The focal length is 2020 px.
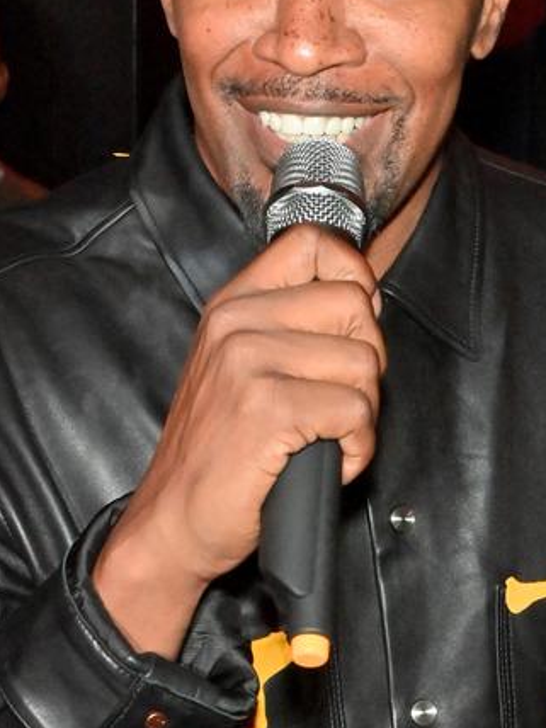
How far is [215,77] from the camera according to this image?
146 centimetres

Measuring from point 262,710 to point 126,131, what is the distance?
2.86m

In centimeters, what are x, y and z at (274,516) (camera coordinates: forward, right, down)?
(115, 0, 9)

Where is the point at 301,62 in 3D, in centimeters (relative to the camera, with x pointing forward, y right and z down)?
(140, 2, -21)

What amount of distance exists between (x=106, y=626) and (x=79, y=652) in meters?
0.02

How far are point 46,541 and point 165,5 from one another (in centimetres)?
42

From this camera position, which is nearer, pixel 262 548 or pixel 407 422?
pixel 262 548

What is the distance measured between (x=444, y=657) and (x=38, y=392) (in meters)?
0.37

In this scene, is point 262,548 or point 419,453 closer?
point 262,548

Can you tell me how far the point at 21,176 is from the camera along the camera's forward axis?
4518 mm

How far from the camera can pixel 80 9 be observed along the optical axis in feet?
13.9

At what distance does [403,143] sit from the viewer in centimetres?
147

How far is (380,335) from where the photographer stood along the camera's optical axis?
115cm

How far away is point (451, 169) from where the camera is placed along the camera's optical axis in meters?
1.70

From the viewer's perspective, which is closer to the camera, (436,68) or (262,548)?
(262,548)

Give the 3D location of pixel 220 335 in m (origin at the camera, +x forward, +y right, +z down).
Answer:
(1.17, -0.03, -0.02)

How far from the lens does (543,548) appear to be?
1.58m

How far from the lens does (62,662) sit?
1259mm

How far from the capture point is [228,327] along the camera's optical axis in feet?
3.81

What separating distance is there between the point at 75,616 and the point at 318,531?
0.21 metres
